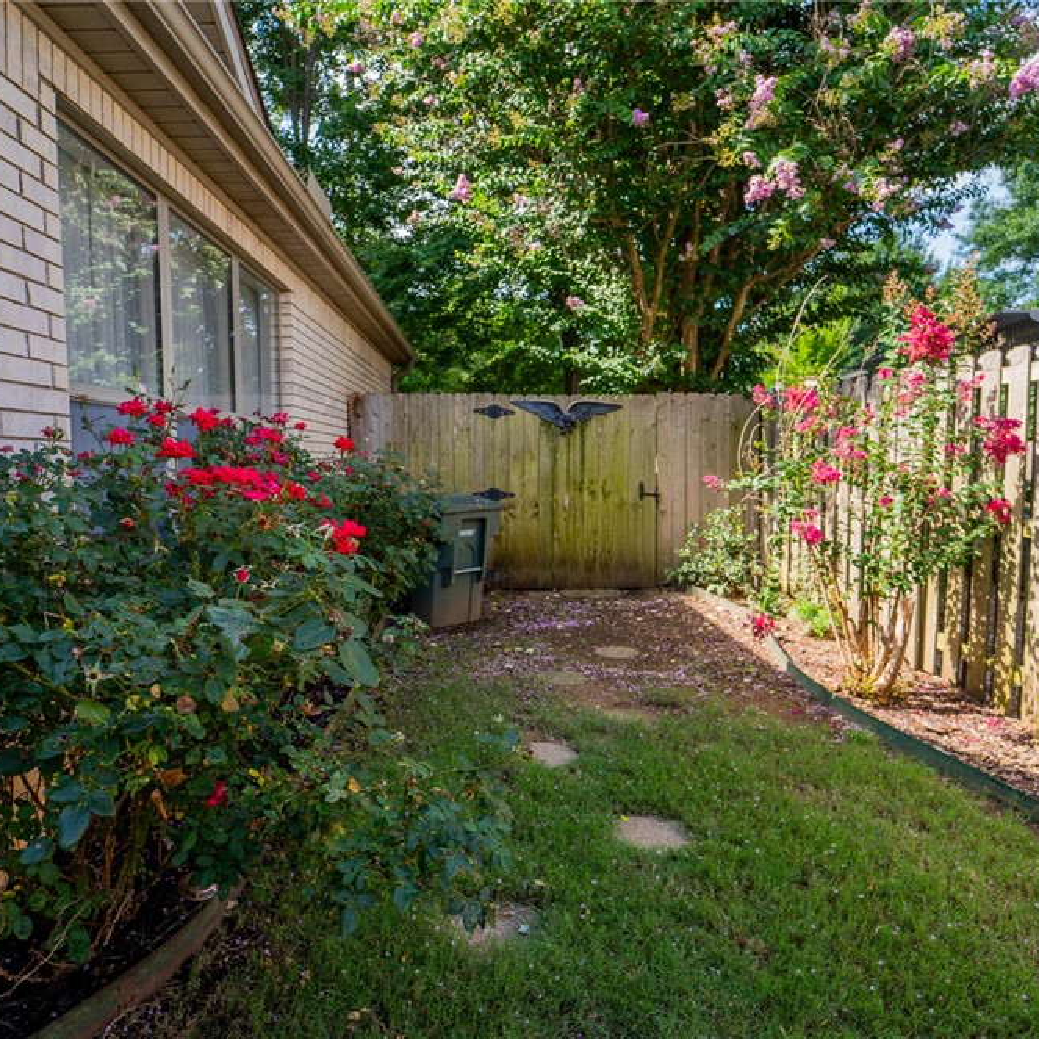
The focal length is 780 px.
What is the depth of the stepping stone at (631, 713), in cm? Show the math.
Edge pixels: (600, 711), (659, 716)
Physical span: about 30.0 cm
Span in pixels = sqrt((659 - 600)^2 + (716 - 711)^2) = 59 px
Distance = focal length * physical span / span in pixels = 780 * 30.0 / 59 = 396.6 cm
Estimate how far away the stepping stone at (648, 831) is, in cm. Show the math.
Edge pixels: (615, 829), (689, 836)
Physical span: about 26.0 cm
Span in pixels = sqrt((689 - 615)^2 + (836 - 829)^2) = 74 px
Distance = focal length * physical span / span in pixels = 780 * 26.0 / 74 = 274.1 cm
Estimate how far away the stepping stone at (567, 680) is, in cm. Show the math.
Edge pixels: (538, 679), (590, 679)
Physical span: about 30.9 cm
Span in pixels = 590 - 538 = 52 px
Distance = focal length * physical span / span in pixels = 780 * 30.9 / 52 = 463.5 cm
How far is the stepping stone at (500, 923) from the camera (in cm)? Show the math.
Edge pixels: (457, 936), (537, 914)
Physical span: about 23.8 cm
Span in pixels = sqrt((537 - 457)^2 + (936 - 914)^2) = 83 px
Distance = focal length * physical span / span in pixels = 780 * 23.8 / 83 = 223.7 cm
